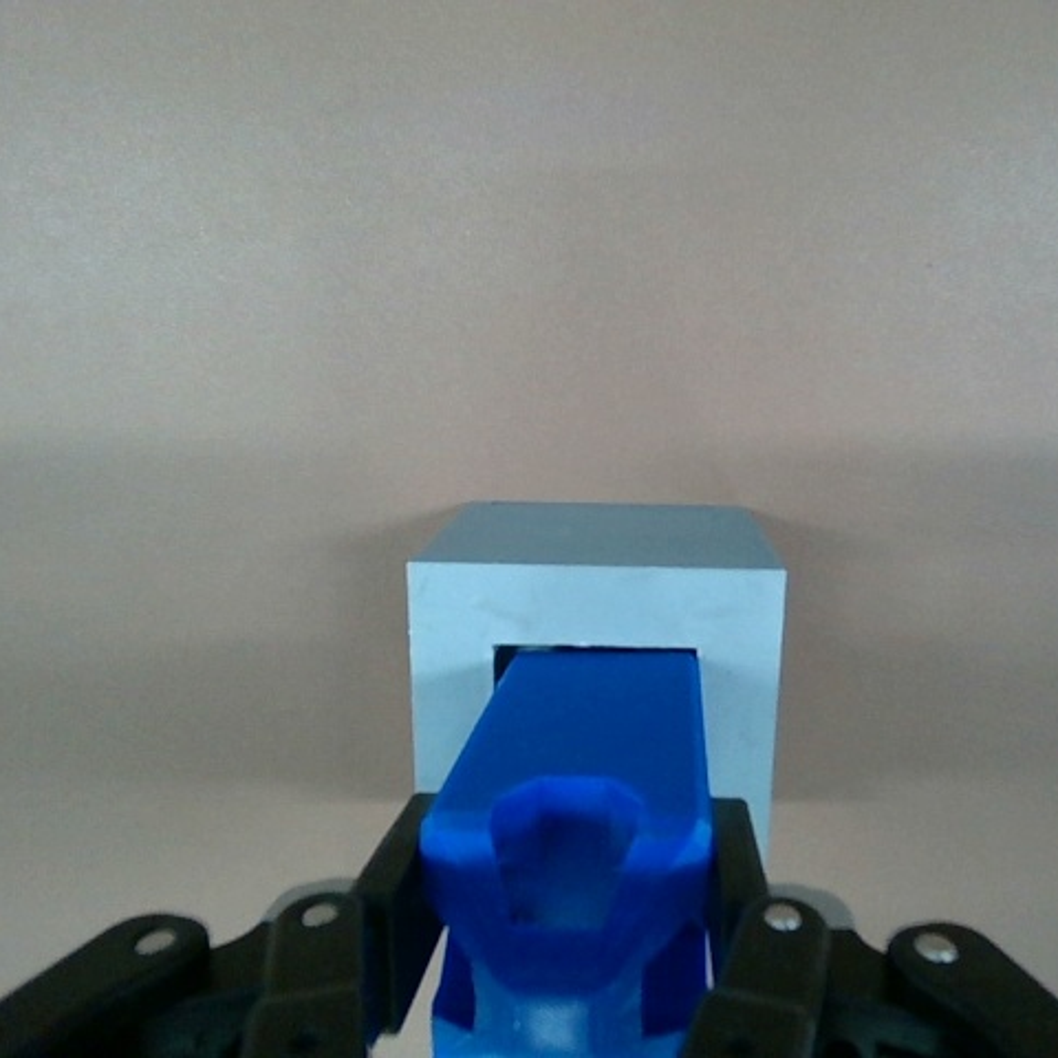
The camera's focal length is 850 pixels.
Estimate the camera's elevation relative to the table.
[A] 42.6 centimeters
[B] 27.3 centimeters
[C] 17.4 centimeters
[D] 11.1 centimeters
B
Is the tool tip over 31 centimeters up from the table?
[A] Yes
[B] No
B
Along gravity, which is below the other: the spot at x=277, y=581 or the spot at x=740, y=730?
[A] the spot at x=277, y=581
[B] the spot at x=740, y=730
A
